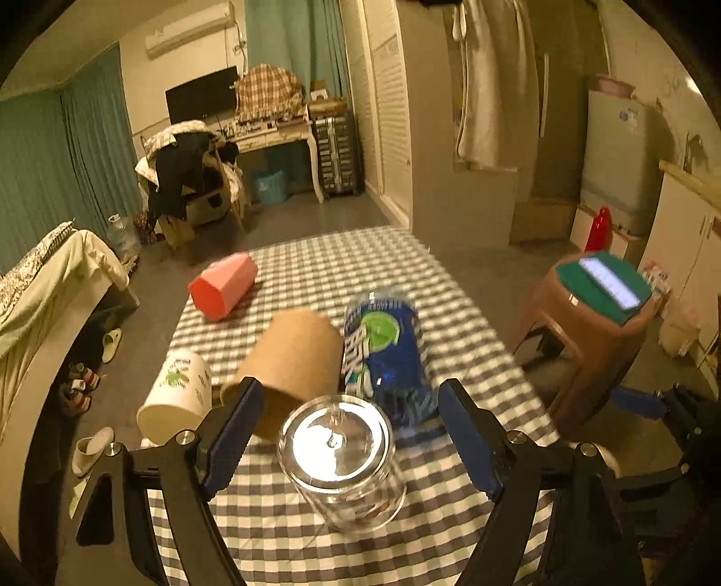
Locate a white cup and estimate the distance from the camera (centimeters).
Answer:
(178, 397), 17.9 centimeters

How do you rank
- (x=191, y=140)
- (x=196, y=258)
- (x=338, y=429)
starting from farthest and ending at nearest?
(x=196, y=258)
(x=191, y=140)
(x=338, y=429)

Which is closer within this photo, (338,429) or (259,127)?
(338,429)

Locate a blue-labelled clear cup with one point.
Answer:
[387, 347]

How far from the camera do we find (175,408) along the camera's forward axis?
0.556 feet

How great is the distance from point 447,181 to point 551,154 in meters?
0.764

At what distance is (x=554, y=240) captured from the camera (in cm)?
143.4

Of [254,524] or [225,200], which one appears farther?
[225,200]

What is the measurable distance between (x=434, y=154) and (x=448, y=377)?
1111 millimetres

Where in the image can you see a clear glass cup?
(344, 459)

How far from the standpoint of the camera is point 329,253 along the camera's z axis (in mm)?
444

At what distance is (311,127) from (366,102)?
0.473 metres

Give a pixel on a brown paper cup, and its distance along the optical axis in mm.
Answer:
(293, 360), 181 mm

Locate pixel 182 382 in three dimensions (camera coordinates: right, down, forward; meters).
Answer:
(-0.141, 0.061, 0.196)

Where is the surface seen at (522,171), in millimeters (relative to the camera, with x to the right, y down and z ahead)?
(912, -723, 1125)

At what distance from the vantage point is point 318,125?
1796 mm

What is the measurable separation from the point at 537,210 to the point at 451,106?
2.724 ft

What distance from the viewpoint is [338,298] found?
0.352 m

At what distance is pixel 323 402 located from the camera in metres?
0.131

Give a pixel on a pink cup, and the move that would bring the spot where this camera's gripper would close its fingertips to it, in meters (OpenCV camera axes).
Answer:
[223, 283], offset (-0.158, -0.066, 0.191)

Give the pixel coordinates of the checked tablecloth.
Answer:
(315,536)

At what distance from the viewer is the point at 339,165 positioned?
2.028m

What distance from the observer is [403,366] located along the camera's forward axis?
18.3 cm
